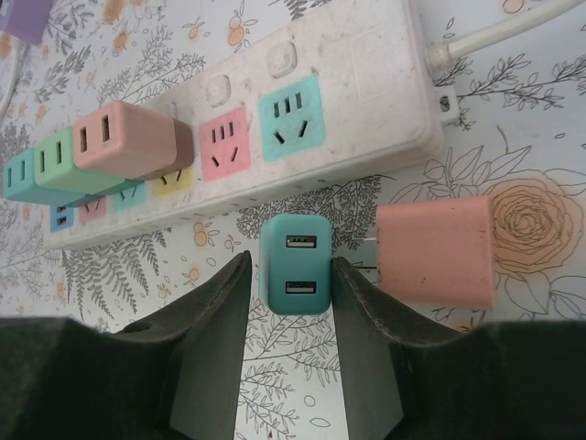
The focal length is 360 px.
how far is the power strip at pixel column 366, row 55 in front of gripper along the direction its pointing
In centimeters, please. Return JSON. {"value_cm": 6.8}
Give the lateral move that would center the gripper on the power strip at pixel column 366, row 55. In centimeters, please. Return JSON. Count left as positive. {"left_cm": -3.2}
